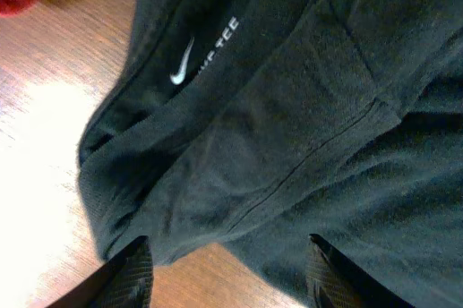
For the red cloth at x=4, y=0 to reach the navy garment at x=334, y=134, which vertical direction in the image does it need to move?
Down.
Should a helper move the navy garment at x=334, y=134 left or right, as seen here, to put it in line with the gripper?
Left.
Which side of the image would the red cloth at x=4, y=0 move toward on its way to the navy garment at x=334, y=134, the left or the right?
Right.
